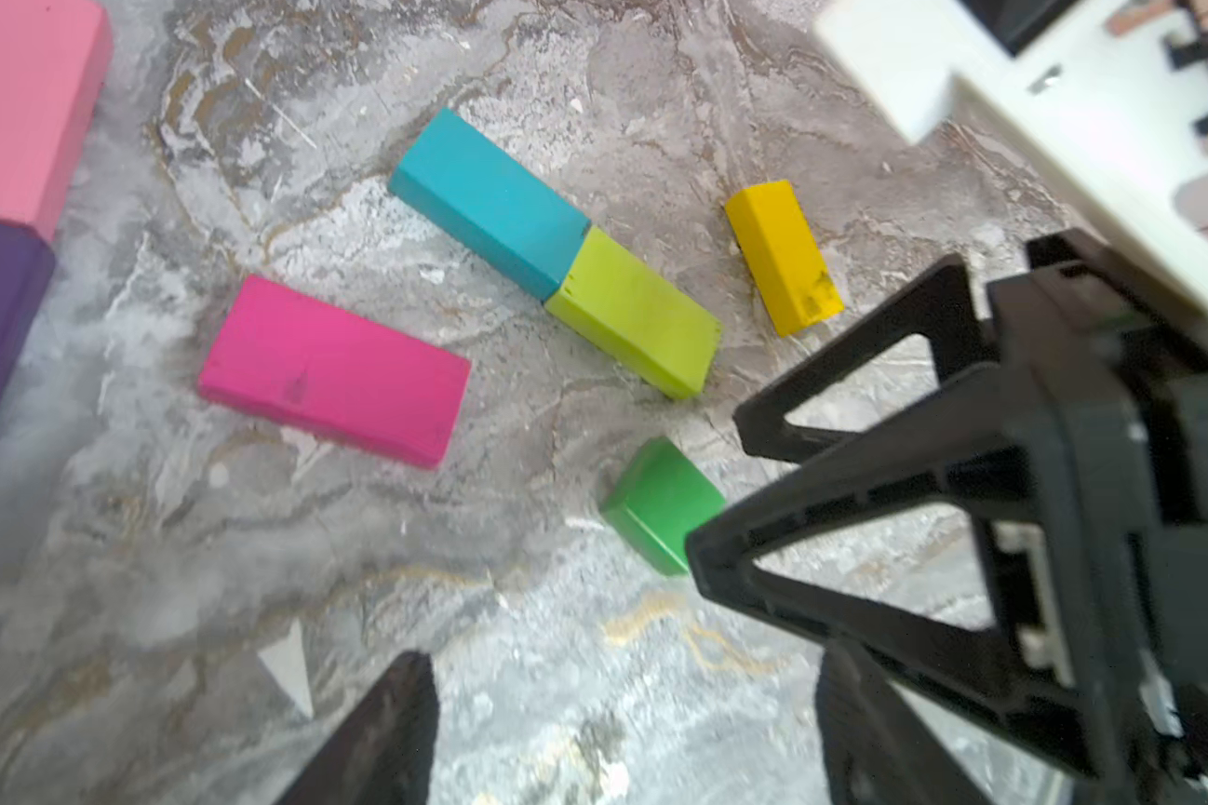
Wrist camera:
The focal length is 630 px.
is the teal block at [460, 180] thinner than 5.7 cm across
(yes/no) yes
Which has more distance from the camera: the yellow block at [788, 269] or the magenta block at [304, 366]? the yellow block
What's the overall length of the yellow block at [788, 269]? around 5.9 cm
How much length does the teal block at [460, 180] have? around 5.8 cm
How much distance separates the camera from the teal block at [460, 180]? around 19.3 cm
